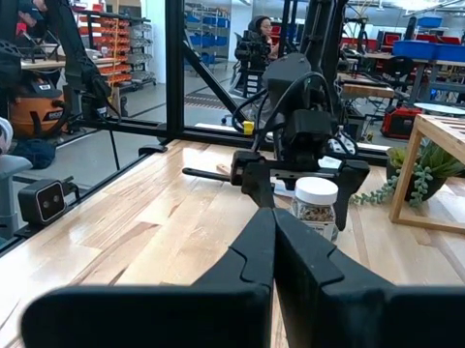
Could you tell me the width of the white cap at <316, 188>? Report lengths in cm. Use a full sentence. To grasp the white cap at <316, 188>, the gripper must open about 4.5 cm.
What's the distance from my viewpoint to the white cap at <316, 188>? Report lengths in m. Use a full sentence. From the viewpoint of this photo, the white cap at <316, 188> is 0.327 m away.
